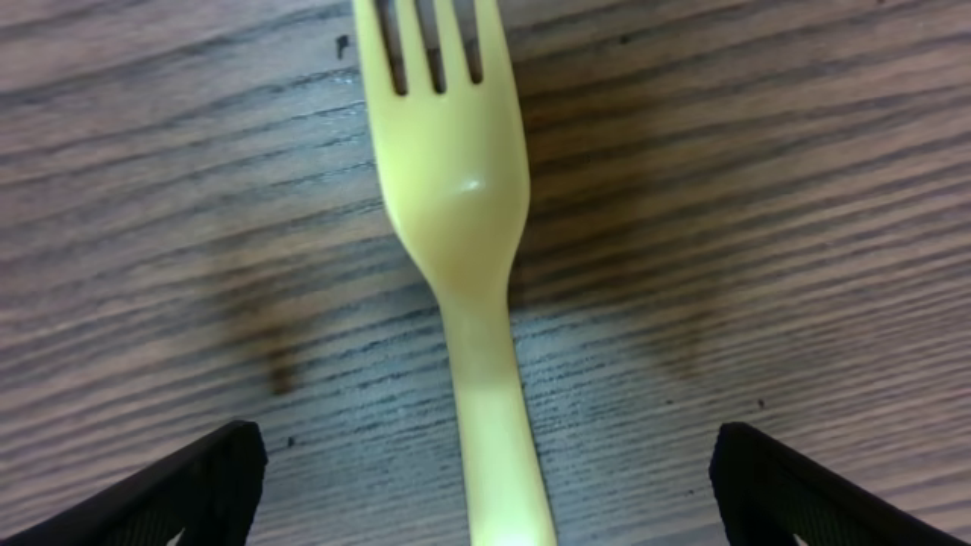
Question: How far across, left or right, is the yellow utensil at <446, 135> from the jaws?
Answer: left: 0.006 metres

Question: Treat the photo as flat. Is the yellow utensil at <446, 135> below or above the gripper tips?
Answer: above

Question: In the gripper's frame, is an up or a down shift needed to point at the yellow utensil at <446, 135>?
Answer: up

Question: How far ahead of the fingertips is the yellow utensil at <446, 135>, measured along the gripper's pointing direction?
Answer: 0.011 metres

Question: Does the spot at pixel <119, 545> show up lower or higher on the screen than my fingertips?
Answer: lower

